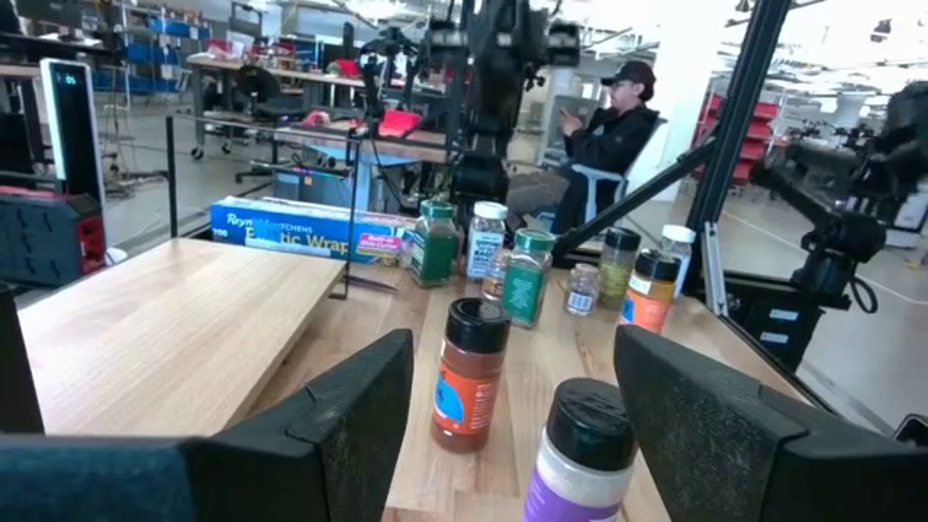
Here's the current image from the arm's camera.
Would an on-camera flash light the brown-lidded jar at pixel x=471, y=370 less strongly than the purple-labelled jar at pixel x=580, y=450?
yes
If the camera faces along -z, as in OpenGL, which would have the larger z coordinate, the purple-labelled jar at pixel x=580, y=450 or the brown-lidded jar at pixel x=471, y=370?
the purple-labelled jar
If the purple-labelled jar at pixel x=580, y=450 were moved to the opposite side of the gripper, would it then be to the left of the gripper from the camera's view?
yes
